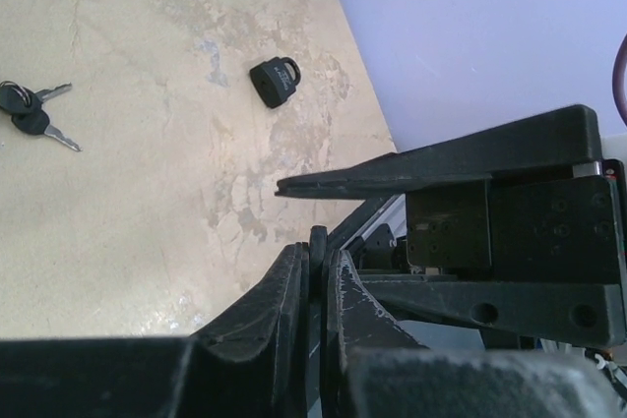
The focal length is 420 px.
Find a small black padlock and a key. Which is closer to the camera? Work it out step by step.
Small black padlock: at (273, 81), depth ≈ 52.8 cm
Key: at (32, 123), depth ≈ 32.5 cm
Depths: 32.5 < 52.8
Closer: key
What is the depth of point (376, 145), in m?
0.76
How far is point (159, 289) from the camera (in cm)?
39.1
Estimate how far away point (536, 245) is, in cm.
15.5
